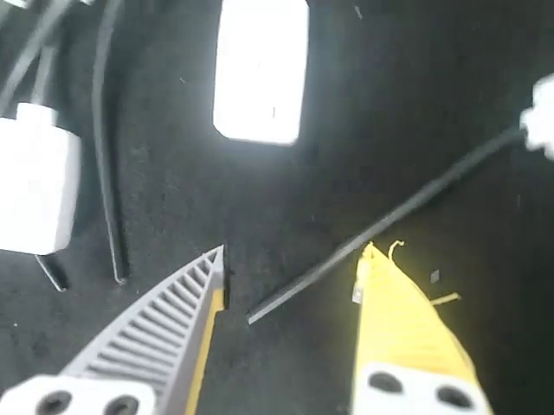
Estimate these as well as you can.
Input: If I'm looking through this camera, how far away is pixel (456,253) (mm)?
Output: 160
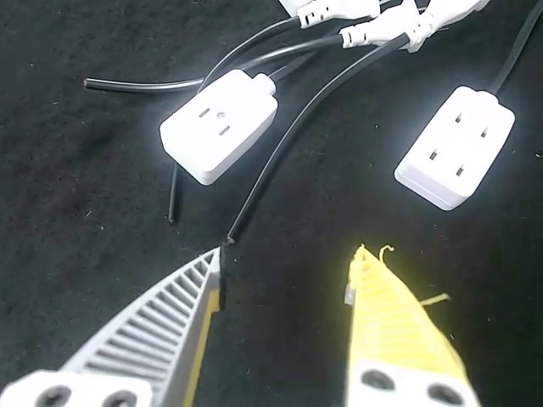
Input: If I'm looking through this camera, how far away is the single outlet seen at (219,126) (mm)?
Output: 164
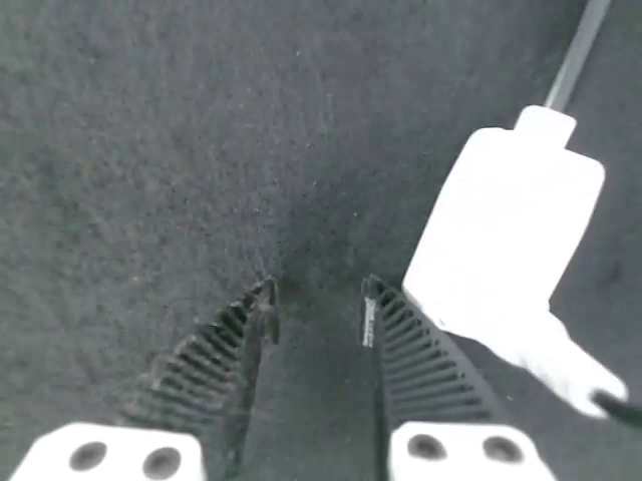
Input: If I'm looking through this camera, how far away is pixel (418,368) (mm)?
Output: 96
